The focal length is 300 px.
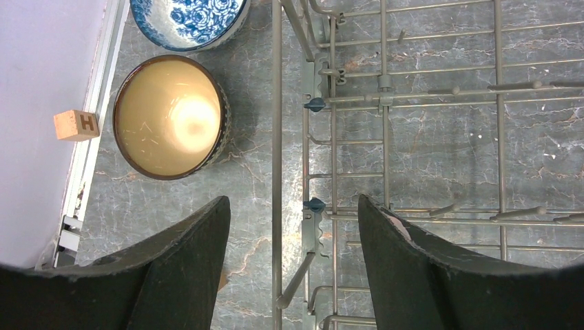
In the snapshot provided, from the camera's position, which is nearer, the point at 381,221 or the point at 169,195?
the point at 381,221

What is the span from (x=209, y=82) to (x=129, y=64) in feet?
0.490

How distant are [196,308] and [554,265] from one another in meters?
0.302

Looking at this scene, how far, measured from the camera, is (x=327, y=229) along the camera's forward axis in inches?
11.56

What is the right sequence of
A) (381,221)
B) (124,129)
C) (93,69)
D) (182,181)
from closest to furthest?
(381,221)
(124,129)
(182,181)
(93,69)

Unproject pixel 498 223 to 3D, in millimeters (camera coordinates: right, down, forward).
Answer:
(179, 51, 262)

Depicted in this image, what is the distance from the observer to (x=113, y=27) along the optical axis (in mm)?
355

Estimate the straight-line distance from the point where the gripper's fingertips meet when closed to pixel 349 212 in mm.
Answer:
152

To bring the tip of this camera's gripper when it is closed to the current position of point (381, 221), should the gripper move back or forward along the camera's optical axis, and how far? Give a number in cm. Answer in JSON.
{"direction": "back", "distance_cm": 4.1}

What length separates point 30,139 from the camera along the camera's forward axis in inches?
13.69

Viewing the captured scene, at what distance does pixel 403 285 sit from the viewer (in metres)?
0.086

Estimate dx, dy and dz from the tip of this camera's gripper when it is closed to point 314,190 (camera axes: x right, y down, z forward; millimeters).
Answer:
(19, 6, 147)

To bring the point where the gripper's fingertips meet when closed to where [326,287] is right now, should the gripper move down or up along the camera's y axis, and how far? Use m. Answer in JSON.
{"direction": "down", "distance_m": 0.100}

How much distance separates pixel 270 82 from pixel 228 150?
0.082m

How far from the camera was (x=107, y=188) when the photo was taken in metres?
0.345

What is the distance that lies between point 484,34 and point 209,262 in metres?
0.298

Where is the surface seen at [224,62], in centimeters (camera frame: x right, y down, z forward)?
(-7.7, -11.1, 31.6)

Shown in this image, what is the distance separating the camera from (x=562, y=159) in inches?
9.97

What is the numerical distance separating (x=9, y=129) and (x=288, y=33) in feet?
1.059

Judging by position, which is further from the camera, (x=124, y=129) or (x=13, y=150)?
(x=13, y=150)

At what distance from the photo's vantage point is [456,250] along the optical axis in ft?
0.266

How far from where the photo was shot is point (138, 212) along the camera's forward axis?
13.23 inches

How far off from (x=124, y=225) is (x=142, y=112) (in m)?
0.139

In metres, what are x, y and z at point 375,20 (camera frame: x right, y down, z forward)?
(0.076, -0.141, 0.285)

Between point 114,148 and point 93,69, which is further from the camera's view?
point 93,69

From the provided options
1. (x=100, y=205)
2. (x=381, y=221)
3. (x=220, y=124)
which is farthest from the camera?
(x=100, y=205)

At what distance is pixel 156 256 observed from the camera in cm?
7.7
